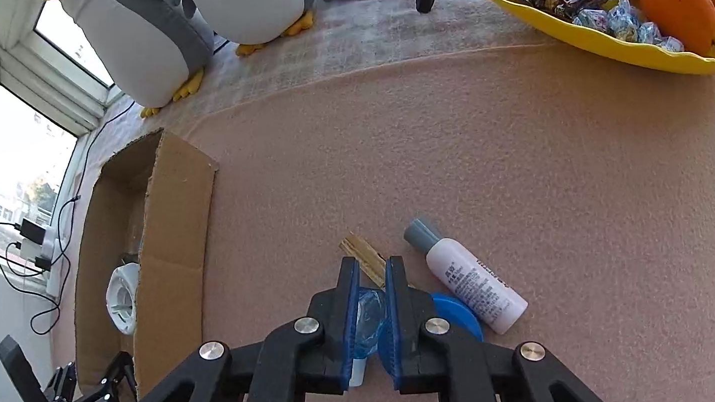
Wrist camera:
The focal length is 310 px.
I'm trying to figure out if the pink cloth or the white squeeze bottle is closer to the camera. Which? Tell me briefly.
I'd say the white squeeze bottle.

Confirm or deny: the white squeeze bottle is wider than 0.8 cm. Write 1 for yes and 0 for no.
1

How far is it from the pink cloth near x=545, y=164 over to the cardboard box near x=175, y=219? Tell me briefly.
Roughly 24.7 cm in a straight line.

